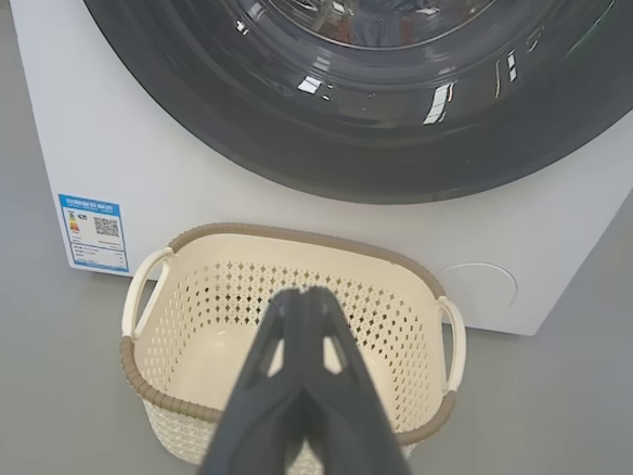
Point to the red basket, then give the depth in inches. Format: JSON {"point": null, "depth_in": null}
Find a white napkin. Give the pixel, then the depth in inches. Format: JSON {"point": null, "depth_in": null}
